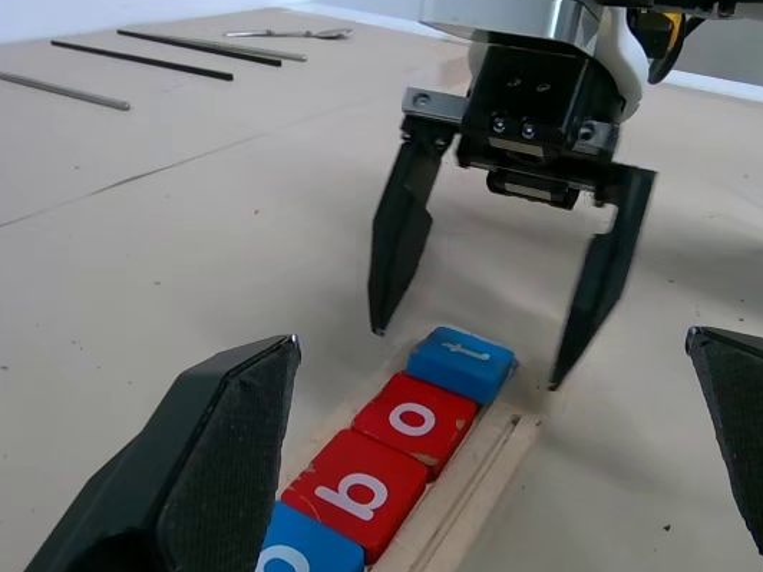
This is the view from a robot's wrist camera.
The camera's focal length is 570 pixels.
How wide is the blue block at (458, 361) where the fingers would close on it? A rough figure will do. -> Roughly 3 centimetres
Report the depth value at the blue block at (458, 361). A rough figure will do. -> Roughly 19 centimetres
